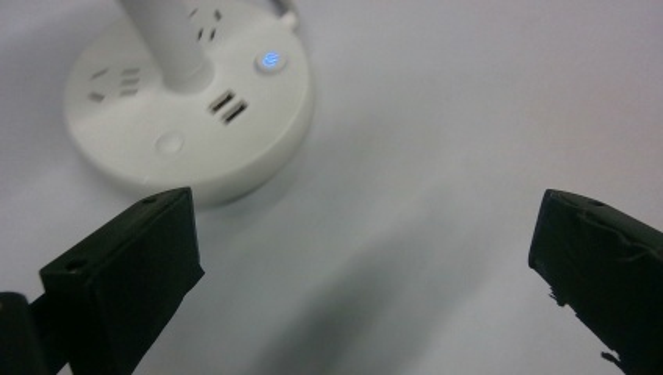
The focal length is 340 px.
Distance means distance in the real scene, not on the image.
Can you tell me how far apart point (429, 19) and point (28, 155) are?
0.248 meters

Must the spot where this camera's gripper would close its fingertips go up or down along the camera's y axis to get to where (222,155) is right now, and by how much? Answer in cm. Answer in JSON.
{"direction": "up", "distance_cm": 2.2}

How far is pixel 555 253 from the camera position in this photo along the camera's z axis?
0.079m

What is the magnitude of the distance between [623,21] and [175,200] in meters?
0.308

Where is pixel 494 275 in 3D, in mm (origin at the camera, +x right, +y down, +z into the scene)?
(77, 42, 160)

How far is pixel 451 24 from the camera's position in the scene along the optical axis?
226 mm

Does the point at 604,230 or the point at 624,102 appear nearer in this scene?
the point at 604,230

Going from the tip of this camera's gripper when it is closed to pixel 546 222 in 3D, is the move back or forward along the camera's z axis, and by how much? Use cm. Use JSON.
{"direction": "back", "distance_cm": 3.2}

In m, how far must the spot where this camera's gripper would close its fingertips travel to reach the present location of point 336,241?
0.054

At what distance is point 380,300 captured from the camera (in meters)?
0.153

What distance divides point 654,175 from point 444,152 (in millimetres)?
116

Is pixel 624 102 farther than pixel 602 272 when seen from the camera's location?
Yes

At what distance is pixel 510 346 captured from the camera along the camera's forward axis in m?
0.148

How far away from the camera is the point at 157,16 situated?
123mm

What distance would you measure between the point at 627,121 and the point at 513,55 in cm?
7.6

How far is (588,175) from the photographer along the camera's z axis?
0.603ft

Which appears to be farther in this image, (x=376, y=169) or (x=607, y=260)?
(x=376, y=169)

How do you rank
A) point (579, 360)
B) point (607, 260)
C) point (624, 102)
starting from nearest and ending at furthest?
point (607, 260) → point (579, 360) → point (624, 102)

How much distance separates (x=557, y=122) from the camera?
19.7 cm

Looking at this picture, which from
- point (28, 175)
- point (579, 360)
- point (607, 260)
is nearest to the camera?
point (607, 260)

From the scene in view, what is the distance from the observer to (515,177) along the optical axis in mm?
181

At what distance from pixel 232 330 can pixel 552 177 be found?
180 mm

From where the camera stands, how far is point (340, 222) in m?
0.167

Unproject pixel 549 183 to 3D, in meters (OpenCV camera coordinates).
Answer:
(0.117, -0.002, 0.181)

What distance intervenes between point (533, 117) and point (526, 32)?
7.1 cm

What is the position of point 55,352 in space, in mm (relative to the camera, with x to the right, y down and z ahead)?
(-46, 28, 56)

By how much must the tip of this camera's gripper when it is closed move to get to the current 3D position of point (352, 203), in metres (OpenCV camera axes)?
(0.001, 0.001, 0.058)
